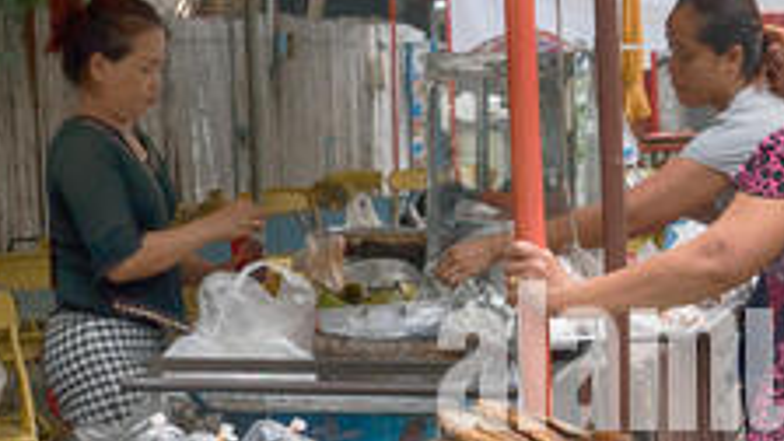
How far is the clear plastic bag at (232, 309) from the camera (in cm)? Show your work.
Opposite edges: (165, 352), (312, 351)
Physical size ~ 29.9 cm
Size in pixels = sqrt((312 - 165)**2 + (352 - 351)**2) = 147 px
Focal length ~ 1890 px
Depth = focal length * physical size / size in pixels = 1890 * 29.9 / 147 = 384.4 cm
